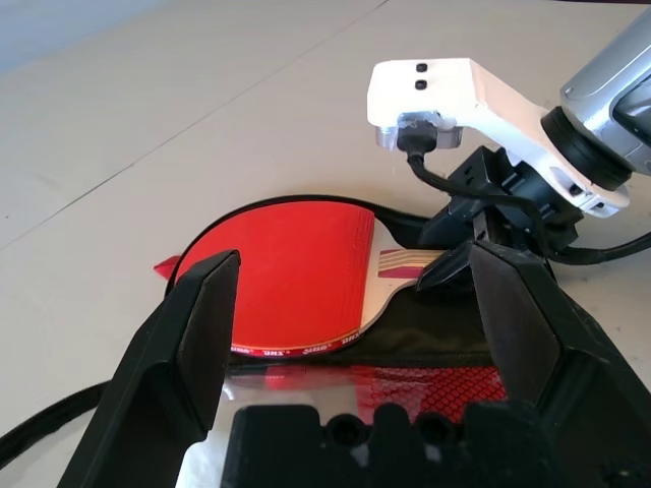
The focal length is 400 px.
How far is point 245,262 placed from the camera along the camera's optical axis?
0.308 metres

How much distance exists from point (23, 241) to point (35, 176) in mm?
126

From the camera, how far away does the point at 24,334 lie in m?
0.320

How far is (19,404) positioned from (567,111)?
0.391m

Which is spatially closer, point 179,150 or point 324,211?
point 324,211

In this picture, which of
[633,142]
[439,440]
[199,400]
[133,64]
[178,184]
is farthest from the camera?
[133,64]

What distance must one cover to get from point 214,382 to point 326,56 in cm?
59.6

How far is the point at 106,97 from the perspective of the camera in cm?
61.6

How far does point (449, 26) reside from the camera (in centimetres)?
61.0

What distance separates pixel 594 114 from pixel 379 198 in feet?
0.643

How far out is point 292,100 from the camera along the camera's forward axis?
524mm

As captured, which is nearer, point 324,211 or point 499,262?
point 499,262

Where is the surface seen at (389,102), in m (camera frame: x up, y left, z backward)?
(0.073, -0.032, -0.204)

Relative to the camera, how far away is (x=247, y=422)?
0.065 m

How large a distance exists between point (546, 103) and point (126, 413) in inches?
19.39

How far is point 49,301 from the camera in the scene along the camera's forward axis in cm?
34.2

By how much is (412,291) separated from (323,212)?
0.321 feet

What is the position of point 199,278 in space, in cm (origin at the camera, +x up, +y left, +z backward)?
(-0.8, 3.2, -10.4)

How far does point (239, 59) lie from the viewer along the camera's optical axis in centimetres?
64.2

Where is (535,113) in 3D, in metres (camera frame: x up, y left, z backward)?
(0.072, -0.115, -0.218)

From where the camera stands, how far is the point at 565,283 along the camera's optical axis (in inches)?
11.29

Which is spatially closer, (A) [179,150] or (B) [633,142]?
(B) [633,142]

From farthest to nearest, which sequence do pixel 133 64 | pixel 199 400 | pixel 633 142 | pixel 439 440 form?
1. pixel 133 64
2. pixel 633 142
3. pixel 199 400
4. pixel 439 440
